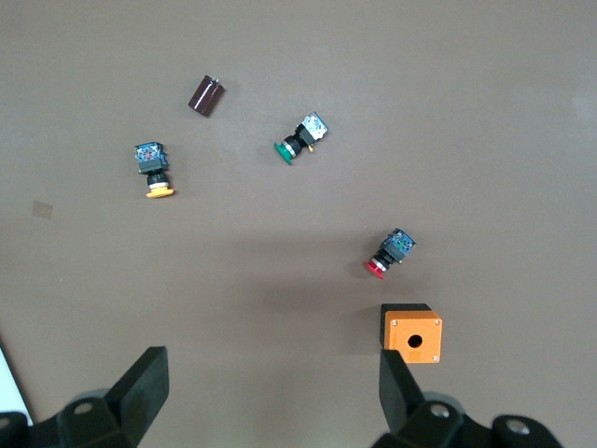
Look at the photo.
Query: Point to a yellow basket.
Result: not visible
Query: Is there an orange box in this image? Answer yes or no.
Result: yes
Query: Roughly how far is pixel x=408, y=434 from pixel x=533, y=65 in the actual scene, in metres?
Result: 0.614 metres
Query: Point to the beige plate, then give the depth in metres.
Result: can't see any beige plate
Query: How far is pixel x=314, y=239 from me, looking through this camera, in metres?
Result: 0.574 metres
